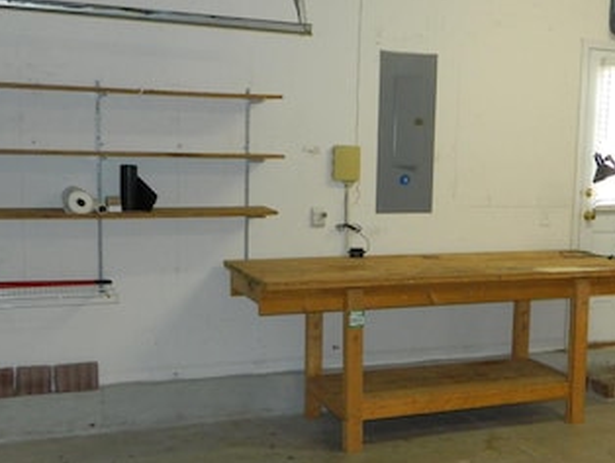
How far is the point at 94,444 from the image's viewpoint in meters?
4.41

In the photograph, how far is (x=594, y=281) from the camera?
15.5ft

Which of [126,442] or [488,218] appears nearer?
[126,442]

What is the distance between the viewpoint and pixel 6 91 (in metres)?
4.42

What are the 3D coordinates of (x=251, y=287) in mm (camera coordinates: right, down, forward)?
(-259, 267, 4268)

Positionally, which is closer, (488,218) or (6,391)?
(6,391)

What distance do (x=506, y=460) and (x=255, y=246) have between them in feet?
5.70

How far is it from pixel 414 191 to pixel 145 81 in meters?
1.60

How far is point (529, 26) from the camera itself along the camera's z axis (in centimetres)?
529

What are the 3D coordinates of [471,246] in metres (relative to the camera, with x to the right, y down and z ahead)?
(0.98, 0.09, 5.27)

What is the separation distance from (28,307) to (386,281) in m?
1.78

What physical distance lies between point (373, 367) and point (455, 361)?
1.71ft

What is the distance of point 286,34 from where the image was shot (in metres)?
4.61

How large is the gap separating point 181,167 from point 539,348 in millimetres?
2500

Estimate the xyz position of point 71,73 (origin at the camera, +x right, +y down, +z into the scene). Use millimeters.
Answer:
(-1132, -761, 4507)

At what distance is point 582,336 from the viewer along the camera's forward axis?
15.5ft

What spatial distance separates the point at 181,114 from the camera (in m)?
4.68

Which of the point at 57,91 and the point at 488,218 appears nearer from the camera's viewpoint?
the point at 57,91

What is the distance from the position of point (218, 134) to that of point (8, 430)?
1784mm

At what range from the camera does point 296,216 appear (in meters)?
4.90

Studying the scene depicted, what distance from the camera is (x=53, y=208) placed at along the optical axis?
4490 millimetres
